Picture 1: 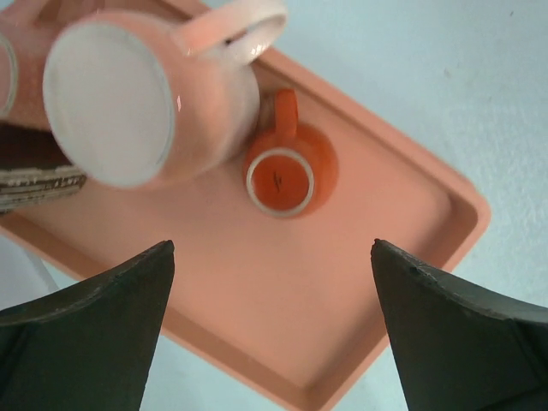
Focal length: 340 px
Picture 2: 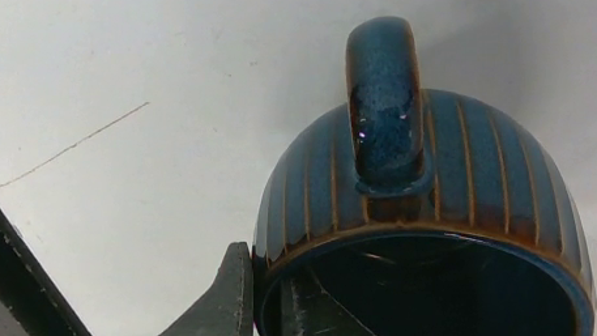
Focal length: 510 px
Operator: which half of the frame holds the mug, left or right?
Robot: right
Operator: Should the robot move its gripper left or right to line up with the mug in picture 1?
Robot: left
